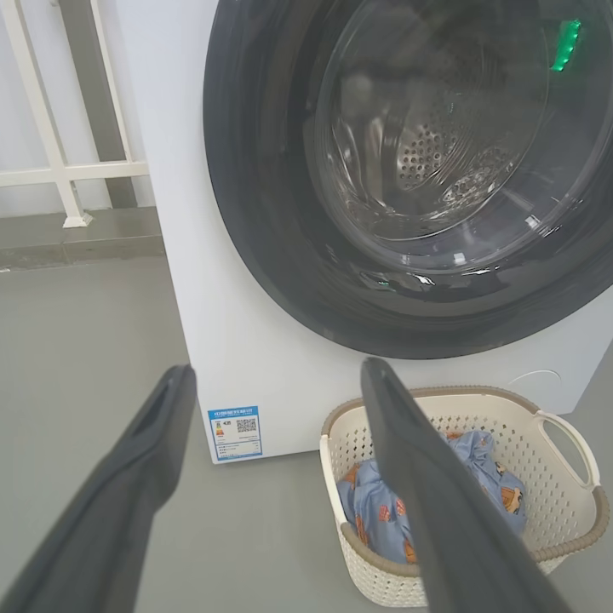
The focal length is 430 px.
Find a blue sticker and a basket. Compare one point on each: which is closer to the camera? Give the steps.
Blue sticker: pixel (235, 422), depth: about 53.9 cm
Basket: pixel (564, 499), depth: about 45.3 cm
Comparison: 45.3 < 53.9
Closer to the camera: basket
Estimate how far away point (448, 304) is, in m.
0.443
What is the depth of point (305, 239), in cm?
39.1
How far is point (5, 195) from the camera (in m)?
1.092
